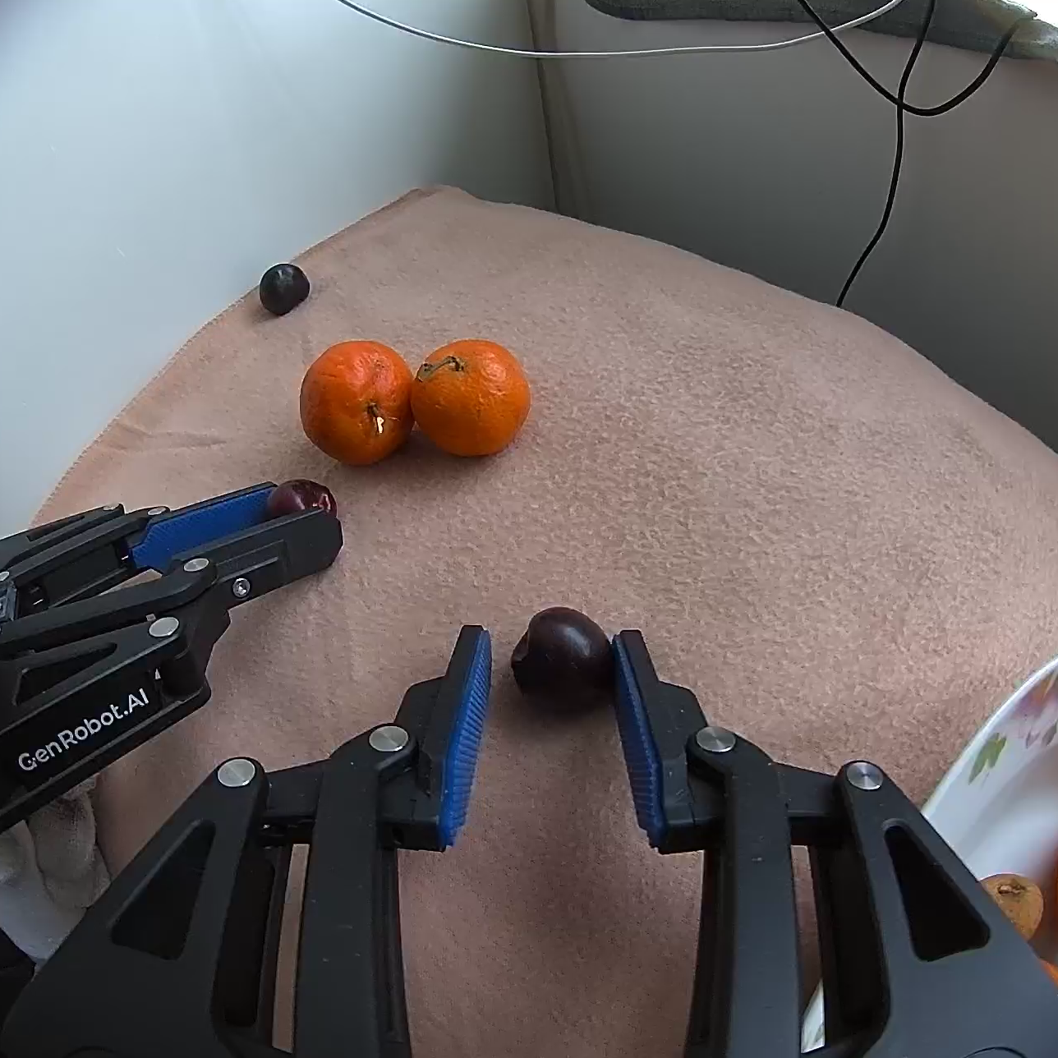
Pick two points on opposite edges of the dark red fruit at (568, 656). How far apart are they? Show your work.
Real size ≈ 2.1 cm
Edge pixels: (549, 701), (587, 617)
Size in pixels = √((587 - 549)² + (701 - 617)²) = 92 px
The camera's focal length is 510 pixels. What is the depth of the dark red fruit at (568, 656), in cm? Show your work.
Depth = focal length × real size / size in pixels = 510 × 2.1 / 92 = 11.6 cm
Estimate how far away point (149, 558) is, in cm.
12.1
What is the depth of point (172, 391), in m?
0.205
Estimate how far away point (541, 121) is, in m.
0.325
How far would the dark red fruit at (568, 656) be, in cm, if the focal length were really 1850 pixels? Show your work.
Depth = focal length × real size / size in pixels = 1850 × 2.1 / 92 = 42.2 cm
